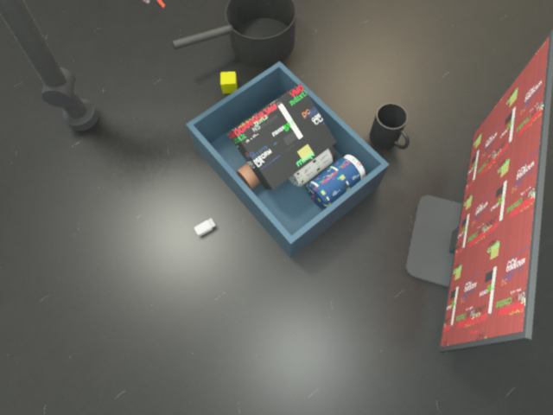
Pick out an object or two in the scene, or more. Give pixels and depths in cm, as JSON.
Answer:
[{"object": "cube", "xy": [228, 82], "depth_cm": 115.8}, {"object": "monitor", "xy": [492, 220], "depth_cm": 75.1}]

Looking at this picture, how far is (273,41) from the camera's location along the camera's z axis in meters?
1.135

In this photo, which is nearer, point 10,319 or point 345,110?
point 10,319

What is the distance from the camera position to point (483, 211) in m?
0.806

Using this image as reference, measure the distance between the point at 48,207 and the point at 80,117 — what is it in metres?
0.259

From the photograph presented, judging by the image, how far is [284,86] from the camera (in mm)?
1120

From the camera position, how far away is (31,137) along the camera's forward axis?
1156 mm

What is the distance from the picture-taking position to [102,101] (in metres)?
1.196

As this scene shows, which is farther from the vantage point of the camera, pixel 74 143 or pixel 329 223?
pixel 74 143

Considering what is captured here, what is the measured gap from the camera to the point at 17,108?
1.194 meters

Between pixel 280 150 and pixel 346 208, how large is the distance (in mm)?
222

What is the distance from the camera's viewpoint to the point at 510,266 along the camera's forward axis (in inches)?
24.72

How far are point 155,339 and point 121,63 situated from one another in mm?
818

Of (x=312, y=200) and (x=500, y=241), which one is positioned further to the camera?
(x=312, y=200)

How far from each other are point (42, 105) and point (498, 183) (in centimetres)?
119.7

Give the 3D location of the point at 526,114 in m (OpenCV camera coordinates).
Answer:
(0.441, -0.164, 0.728)

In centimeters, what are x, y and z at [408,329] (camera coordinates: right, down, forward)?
(29.8, 27.7, 93.5)

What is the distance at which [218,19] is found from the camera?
51.32 inches
